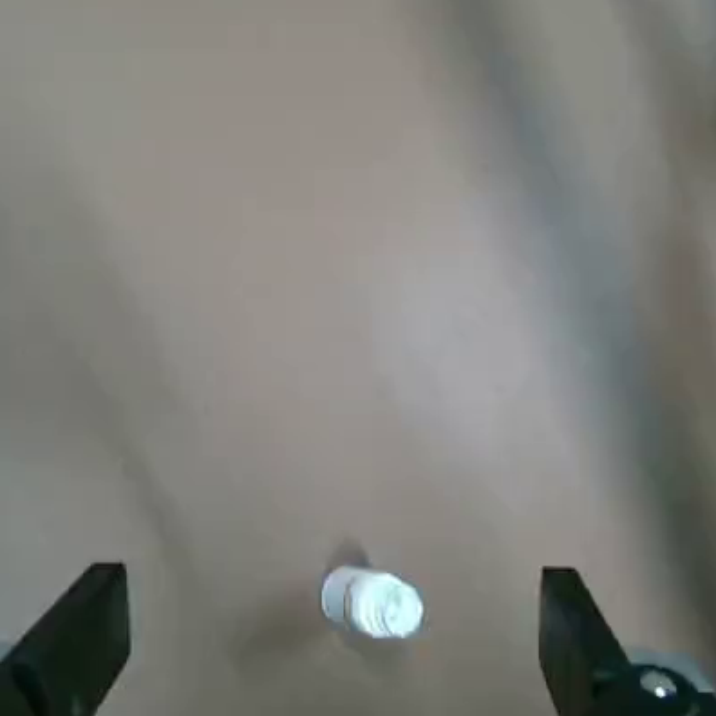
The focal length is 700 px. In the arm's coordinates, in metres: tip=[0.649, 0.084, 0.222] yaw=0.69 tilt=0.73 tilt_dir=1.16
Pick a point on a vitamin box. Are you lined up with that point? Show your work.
Vitamin box: pixel (373, 604)
Going straight down, the gripper lands at: (72, 527)
Error right in the image ≈ 0.146 m
Error up in the image ≈ -0.043 m
Image right, in the arm's axes = (cos(yaw), sin(yaw)) = (cos(0.69), sin(0.69)) = (0.771, 0.637)
Image up, in the arm's axes = (-sin(yaw), cos(yaw)) = (-0.637, 0.771)
Move = error right × image right + error up × image up = 0.146 × (0.771, 0.637) + (-0.043) × (-0.637, 0.771) = (0.140, 0.060) m
New position = tip + move = (0.649, 0.084) + (0.140, 0.060) = (0.789, 0.144) m
Distance to move = √(0.140² + 0.060²) = 0.152 m
Lined up (within 0.02 m)? 0.152 ≥ 0.02, so no
